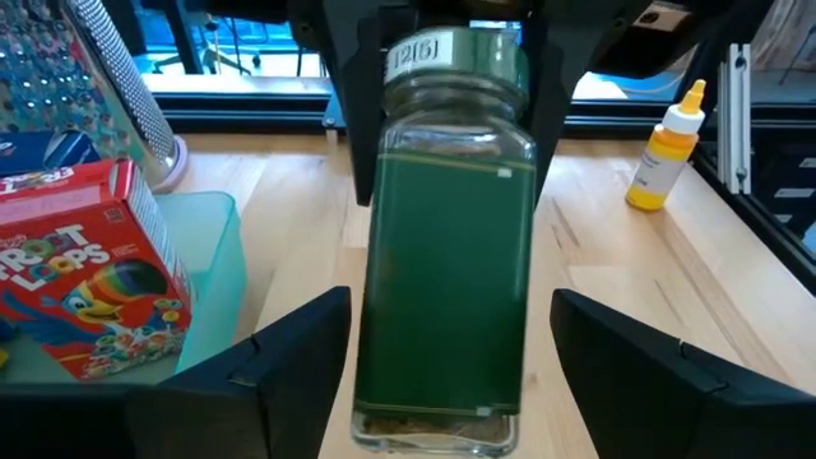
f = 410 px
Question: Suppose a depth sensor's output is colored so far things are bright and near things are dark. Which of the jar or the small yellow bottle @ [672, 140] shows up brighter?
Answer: the small yellow bottle

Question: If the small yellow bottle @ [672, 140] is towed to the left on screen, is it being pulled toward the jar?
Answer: yes

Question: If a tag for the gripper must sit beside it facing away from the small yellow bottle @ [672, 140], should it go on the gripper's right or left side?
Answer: left

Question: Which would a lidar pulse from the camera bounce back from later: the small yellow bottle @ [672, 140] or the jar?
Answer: the small yellow bottle

